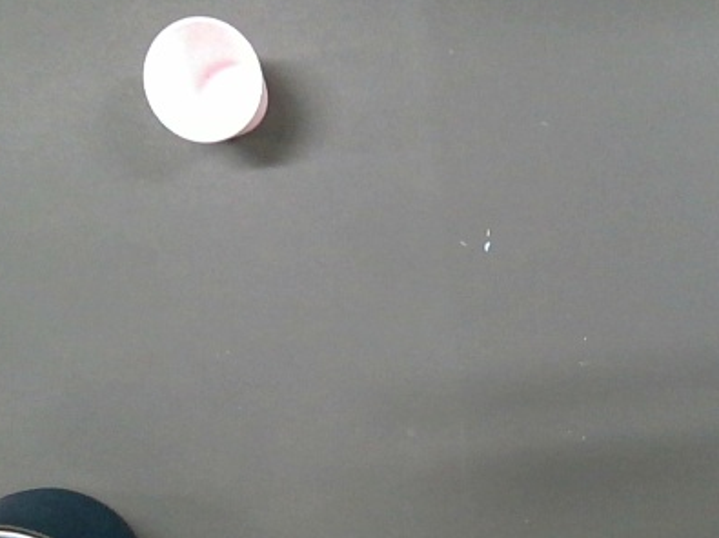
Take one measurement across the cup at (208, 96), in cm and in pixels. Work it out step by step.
Physical size ≈ 7.9 cm
Edge pixels: (182, 19), (223, 141)
Size in pixels = sqrt((223 - 182)^2 + (141 - 19)^2) = 129 px
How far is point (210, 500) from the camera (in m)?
0.601
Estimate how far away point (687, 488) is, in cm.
61.4
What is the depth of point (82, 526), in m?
0.564
